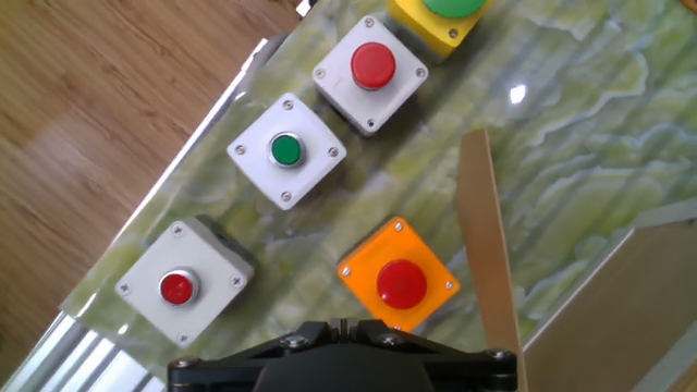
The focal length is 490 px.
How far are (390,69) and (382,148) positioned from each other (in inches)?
4.34

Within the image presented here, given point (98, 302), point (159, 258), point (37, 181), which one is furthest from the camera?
point (37, 181)

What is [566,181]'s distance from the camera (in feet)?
1.558

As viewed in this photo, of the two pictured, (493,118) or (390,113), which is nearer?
(390,113)

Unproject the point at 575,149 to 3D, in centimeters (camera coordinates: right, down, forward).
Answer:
(21.5, -4.0, 47.5)

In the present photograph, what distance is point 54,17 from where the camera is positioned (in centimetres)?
129.7

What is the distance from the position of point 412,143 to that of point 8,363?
1.368 metres

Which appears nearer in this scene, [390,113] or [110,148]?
[390,113]

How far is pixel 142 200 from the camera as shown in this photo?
4.300 ft

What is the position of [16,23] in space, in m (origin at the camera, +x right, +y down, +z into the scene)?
(-0.882, -0.442, 1.293)

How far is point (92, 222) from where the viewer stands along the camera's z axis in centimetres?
130.8

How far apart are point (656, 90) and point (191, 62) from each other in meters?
1.130

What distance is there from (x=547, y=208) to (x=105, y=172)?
3.894 feet

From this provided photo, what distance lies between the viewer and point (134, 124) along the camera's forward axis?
4.299 feet

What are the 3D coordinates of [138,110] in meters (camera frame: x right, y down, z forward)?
(-0.565, -0.215, 1.310)

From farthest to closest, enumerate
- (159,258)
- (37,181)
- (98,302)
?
(37,181) → (98,302) → (159,258)

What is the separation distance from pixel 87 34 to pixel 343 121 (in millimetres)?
1136

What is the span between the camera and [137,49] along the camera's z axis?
1.307m

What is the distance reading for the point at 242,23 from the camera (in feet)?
4.315

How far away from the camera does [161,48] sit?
1.309 metres

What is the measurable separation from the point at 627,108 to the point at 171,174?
1.440ft

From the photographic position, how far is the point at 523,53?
1.549 feet

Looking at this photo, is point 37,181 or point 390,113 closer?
point 390,113
